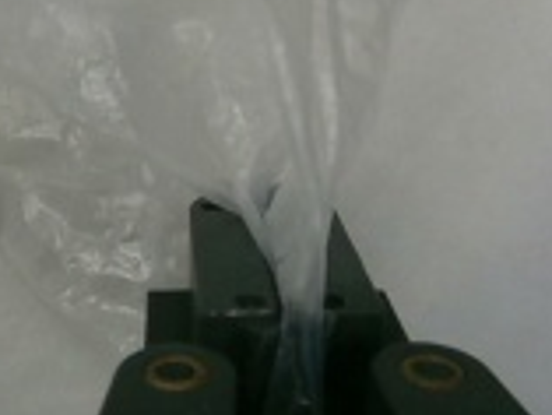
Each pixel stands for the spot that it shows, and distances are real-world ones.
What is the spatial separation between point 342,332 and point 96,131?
0.043 metres

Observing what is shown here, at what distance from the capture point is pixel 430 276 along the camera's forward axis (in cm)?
12.3

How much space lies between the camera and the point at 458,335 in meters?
0.122

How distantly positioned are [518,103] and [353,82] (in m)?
0.036

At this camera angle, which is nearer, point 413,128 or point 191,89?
point 191,89

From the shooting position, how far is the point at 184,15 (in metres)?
0.110

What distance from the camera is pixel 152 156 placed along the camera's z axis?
0.101m

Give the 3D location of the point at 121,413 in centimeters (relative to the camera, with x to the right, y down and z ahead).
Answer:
(-1.4, 1.8, 6.6)

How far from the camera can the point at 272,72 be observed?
0.108m

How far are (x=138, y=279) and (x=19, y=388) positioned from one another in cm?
3.0

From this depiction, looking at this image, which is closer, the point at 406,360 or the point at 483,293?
the point at 406,360

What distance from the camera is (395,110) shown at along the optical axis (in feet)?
0.407

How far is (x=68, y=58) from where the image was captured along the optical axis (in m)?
0.104

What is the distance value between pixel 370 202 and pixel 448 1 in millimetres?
40

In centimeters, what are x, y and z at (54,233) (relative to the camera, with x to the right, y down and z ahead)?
(-2.8, 0.3, 9.3)

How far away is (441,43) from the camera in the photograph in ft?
0.434

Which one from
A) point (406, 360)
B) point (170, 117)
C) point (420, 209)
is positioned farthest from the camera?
point (420, 209)
